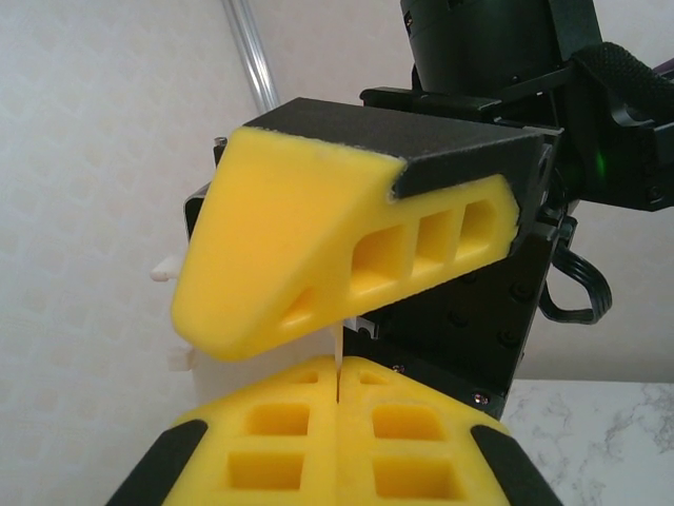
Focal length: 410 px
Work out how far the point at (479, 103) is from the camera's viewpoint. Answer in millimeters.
114 millimeters

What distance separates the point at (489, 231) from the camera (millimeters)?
77 millimeters

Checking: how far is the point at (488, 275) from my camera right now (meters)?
0.118 meters

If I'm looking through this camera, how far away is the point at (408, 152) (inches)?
2.3 inches

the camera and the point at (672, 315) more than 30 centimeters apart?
yes

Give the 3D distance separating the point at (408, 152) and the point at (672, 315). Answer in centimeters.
74.9 centimeters

